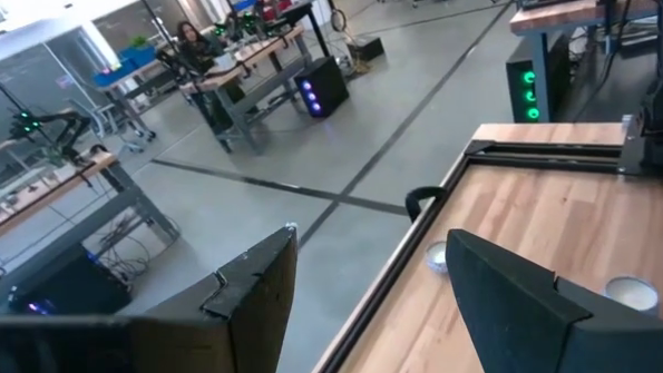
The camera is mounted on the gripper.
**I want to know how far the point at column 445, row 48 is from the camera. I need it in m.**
4.265

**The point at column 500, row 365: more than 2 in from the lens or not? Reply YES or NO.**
YES

